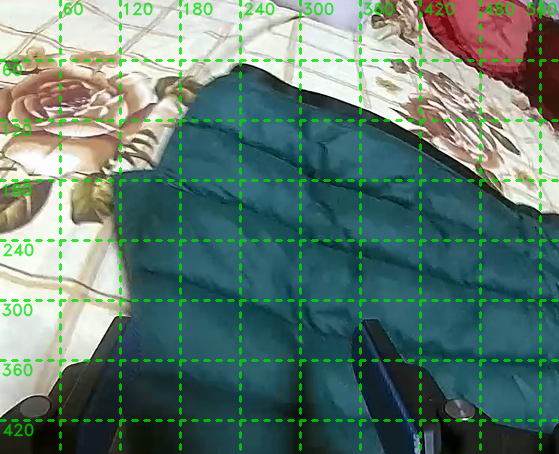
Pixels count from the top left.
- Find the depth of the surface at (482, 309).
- Roughly 20.2 centimetres from the viewpoint.
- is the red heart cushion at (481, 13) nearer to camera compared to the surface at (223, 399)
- Nope
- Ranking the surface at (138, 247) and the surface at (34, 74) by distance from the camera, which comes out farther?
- The surface at (34, 74), by depth.
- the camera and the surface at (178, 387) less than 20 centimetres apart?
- Yep
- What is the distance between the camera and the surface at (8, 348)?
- The depth is 19.7 centimetres.
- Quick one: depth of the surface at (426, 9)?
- Looks like 99.7 centimetres.
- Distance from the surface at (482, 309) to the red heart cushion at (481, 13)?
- The distance is about 111.4 centimetres.
